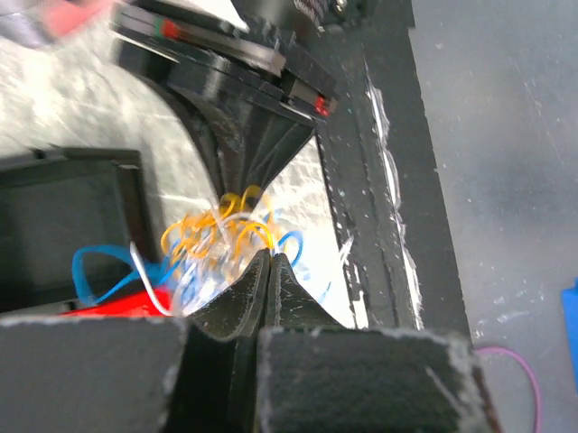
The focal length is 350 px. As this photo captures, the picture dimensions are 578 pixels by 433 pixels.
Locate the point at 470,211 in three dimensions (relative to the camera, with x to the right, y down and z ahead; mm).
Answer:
(193, -8, 372)

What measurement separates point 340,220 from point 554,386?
306 millimetres

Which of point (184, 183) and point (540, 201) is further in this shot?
point (540, 201)

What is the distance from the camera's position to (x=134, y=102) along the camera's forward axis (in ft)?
1.09

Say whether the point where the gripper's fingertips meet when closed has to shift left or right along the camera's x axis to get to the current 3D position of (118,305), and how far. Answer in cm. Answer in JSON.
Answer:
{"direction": "left", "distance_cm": 12.6}

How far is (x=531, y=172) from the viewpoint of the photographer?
0.38 metres

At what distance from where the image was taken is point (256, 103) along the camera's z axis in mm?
146

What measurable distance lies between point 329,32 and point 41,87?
0.909 feet

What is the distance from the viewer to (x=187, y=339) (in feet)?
0.12

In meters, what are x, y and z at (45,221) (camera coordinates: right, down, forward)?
(-0.225, 0.003, 0.324)

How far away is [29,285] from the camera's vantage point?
324 mm

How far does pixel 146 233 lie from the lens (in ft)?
1.00

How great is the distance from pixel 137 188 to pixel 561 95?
0.45m

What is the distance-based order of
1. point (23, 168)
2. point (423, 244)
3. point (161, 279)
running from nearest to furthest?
point (23, 168) → point (161, 279) → point (423, 244)

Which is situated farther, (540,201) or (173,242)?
(540,201)

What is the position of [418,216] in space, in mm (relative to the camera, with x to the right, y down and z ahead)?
(135, -2, 364)

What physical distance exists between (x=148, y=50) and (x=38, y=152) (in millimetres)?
172

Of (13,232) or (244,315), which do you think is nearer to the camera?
(244,315)

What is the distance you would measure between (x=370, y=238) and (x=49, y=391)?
0.35 metres

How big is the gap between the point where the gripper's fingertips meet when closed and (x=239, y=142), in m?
0.06

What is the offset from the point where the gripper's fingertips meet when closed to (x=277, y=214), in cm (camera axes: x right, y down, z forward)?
(-0.4, -2.2, 20.2)

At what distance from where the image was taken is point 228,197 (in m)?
0.21

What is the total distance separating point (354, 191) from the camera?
14.14 inches

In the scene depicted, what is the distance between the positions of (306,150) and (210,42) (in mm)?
229

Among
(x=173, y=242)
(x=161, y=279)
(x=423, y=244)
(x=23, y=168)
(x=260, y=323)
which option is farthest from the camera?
(x=423, y=244)

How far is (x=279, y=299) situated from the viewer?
93mm

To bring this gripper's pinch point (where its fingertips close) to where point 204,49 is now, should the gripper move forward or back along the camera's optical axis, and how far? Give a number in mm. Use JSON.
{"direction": "back", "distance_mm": 18}
